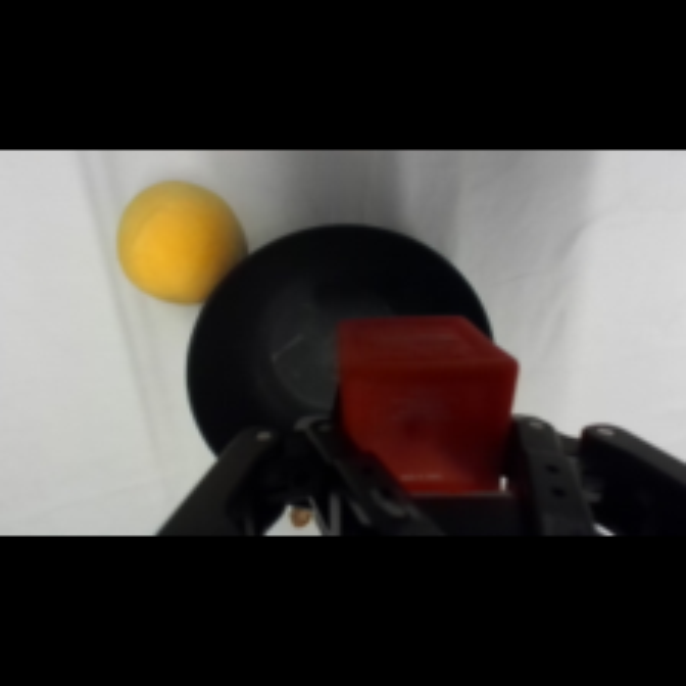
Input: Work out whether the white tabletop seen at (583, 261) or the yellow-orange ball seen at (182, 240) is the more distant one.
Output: the white tabletop
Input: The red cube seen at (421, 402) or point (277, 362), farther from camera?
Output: point (277, 362)
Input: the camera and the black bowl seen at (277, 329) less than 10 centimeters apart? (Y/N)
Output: N
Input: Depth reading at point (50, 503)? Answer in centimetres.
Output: approx. 29.1 centimeters
